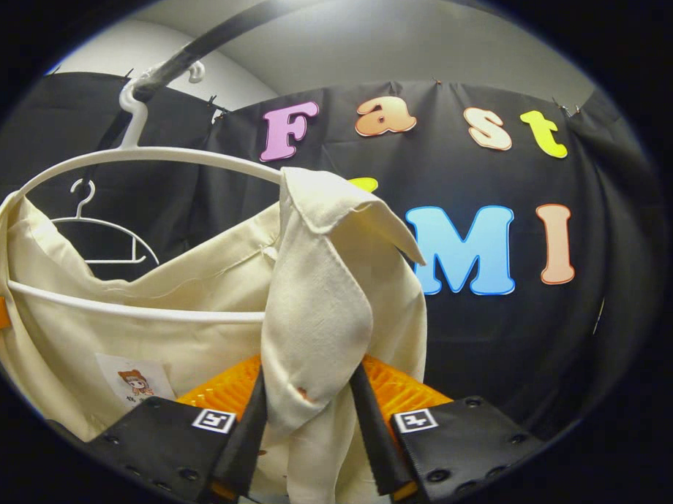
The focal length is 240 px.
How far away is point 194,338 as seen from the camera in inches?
4.59

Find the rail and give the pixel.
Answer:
(210, 41)

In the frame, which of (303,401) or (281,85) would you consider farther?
(281,85)

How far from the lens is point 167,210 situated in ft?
2.56

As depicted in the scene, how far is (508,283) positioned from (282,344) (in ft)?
2.38

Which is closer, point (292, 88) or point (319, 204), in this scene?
point (319, 204)

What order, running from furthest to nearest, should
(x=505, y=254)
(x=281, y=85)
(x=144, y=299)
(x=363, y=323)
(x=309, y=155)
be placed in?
(x=281, y=85)
(x=309, y=155)
(x=505, y=254)
(x=144, y=299)
(x=363, y=323)

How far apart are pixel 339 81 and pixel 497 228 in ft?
6.64

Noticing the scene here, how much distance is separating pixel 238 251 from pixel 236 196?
31.92 inches

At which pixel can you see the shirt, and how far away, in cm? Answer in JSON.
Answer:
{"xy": [320, 308], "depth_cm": 7.9}

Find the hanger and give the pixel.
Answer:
(151, 155)

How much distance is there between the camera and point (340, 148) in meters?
0.75

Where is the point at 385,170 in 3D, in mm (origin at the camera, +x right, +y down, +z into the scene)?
(163, -295, 699)

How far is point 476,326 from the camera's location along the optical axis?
1.896 feet

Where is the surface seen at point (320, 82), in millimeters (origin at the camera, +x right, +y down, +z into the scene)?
(-94, -1786, 1623)

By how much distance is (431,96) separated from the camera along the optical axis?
2.196 feet

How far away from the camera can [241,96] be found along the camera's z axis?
141.0cm

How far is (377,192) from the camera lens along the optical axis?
2.298ft

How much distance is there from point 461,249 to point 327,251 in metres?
0.65

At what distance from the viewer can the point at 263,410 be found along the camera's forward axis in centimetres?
8.0
